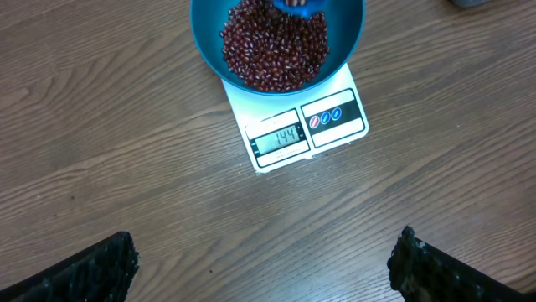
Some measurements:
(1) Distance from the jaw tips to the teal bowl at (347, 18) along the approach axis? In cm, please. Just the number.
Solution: 25.0
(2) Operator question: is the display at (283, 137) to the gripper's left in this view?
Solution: No
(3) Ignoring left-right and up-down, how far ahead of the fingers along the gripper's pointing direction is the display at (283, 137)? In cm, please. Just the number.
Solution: 24.1
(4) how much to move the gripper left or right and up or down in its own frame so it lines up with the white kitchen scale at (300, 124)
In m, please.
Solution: right by 0.039, then down by 0.046
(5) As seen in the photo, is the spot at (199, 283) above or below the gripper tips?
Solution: Below
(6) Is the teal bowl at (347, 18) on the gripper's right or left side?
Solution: right
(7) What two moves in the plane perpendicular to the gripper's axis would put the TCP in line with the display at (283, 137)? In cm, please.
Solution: right by 1.8, then down by 6.1
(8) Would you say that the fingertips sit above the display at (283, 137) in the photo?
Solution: No
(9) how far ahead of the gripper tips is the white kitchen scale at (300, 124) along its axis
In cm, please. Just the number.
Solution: 24.7
